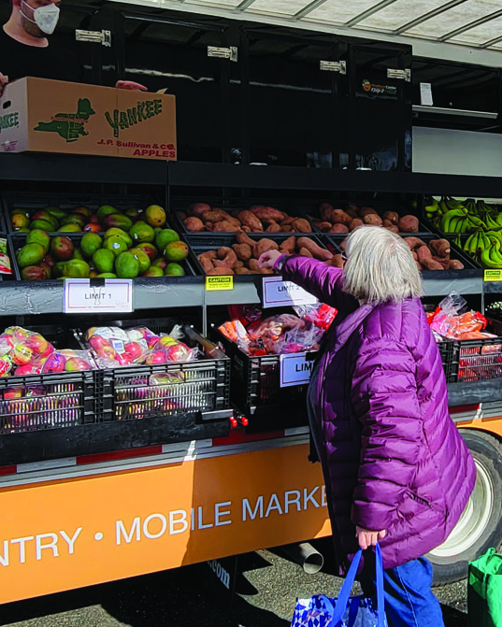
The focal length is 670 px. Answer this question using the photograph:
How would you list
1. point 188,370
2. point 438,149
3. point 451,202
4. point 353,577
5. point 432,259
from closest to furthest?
point 353,577 → point 188,370 → point 432,259 → point 451,202 → point 438,149

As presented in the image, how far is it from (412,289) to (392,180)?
5.37 ft

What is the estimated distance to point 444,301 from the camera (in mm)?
3864

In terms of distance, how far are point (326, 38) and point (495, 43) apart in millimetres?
2253

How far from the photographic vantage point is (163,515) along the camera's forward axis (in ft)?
9.74

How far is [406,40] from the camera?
5921mm

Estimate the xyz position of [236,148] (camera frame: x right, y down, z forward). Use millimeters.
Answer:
(-99, -1087, 4455)

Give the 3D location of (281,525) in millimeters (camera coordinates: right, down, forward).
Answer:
(151, 1039, 3260)

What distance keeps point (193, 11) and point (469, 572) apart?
4.18m

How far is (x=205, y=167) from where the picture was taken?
3600 millimetres

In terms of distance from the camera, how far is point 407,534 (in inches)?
96.2

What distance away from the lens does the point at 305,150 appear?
4648mm

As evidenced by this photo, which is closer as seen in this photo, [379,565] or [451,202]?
[379,565]

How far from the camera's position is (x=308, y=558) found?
324 centimetres

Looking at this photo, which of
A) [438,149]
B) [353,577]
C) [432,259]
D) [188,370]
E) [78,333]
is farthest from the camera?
[438,149]

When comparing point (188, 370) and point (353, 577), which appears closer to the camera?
point (353, 577)

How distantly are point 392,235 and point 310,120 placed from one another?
7.18 feet

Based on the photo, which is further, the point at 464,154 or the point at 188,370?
the point at 464,154

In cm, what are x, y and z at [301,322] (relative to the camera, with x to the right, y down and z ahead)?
(27, 5, 358)

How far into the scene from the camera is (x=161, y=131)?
3.47m

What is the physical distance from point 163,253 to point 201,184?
42 centimetres

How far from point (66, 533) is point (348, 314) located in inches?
58.8

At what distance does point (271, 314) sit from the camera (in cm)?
399
